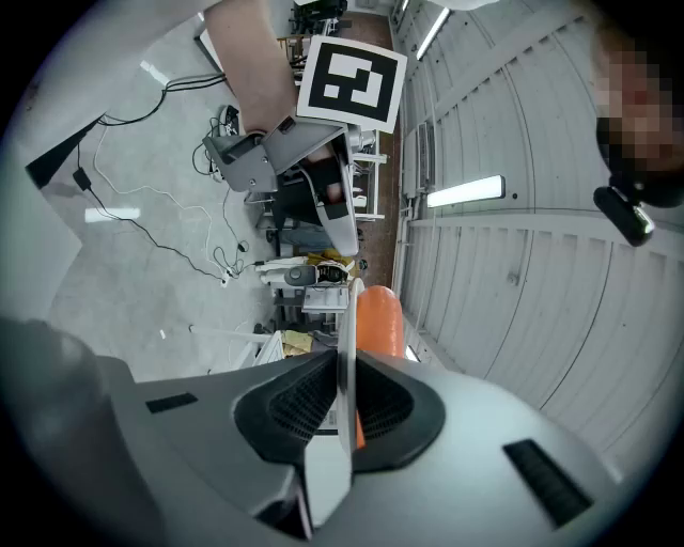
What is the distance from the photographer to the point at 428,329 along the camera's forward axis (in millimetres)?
2649

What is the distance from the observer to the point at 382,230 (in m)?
3.301

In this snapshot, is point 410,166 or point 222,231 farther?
point 410,166

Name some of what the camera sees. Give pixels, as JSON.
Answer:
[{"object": "food", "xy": [378, 321]}]

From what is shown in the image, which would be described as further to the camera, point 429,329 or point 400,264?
point 400,264

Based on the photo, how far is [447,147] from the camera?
6.373ft

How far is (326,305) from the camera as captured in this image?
260.0 centimetres

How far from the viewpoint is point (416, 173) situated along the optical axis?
249.3 centimetres

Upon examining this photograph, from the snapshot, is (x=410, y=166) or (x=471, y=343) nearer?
(x=471, y=343)

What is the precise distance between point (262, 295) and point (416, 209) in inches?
125.94

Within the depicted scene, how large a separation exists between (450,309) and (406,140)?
3.325 meters

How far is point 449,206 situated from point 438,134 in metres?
1.364

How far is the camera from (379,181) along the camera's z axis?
120.41 inches

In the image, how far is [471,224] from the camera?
1553mm

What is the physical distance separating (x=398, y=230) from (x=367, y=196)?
0.917 m

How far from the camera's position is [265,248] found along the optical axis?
270.9 centimetres

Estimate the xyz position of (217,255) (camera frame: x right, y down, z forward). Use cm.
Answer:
(-130.1, -16.4, 142.9)

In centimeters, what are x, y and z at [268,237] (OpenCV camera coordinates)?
(-136.3, -62.7, 279.2)
